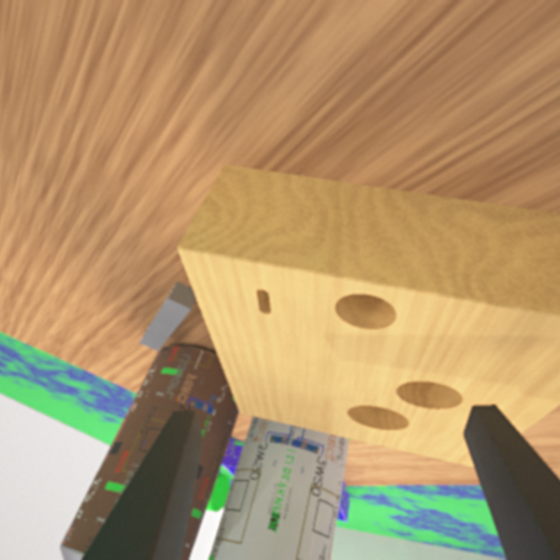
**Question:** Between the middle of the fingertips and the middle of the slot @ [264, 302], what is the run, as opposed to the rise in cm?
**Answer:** roughly 3.4 centimetres

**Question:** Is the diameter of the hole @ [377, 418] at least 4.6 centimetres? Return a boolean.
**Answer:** false

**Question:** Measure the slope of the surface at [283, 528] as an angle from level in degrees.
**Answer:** roughly 90°

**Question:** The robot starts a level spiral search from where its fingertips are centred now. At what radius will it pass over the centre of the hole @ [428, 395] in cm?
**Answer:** roughly 4.1 centimetres

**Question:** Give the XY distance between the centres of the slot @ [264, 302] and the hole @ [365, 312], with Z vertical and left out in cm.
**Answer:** roughly 3.2 centimetres

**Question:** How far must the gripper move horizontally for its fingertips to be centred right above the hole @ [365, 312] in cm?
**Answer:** roughly 2.3 centimetres

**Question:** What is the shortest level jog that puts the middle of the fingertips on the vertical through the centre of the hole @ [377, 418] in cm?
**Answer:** roughly 6.3 centimetres

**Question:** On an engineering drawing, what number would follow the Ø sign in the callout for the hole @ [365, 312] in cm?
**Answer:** roughly 1.8 centimetres

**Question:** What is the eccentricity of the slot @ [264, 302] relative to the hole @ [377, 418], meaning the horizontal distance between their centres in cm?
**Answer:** roughly 9.1 centimetres

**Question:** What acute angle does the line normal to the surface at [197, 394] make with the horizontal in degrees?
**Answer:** roughly 0°

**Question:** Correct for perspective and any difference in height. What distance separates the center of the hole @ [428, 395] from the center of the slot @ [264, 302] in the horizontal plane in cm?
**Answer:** roughly 7.5 centimetres

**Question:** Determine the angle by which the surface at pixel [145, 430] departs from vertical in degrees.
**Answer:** roughly 0°

